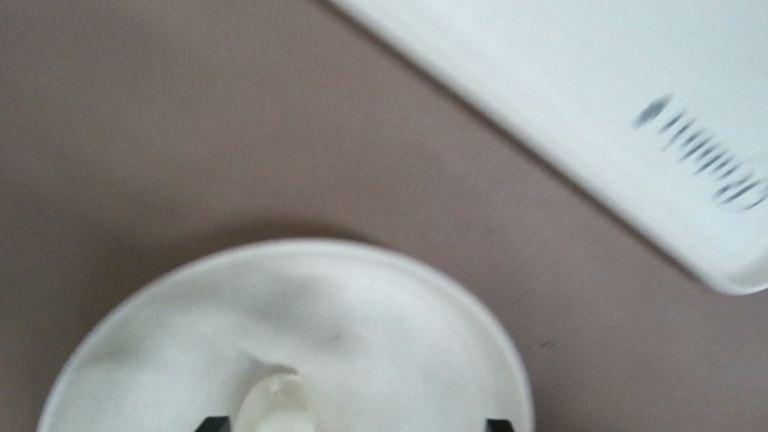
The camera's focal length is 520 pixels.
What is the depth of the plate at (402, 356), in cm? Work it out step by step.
Real size ≈ 18.3 cm
Edge pixels: (46, 407), (531, 407)
Apparent size = 531 - 46 = 485 px
Distance = focal length · real size / apparent size = 520 · 18.3 / 485 = 19.6 cm
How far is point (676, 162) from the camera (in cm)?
22.7
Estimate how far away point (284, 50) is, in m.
0.18
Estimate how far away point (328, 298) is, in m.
0.20
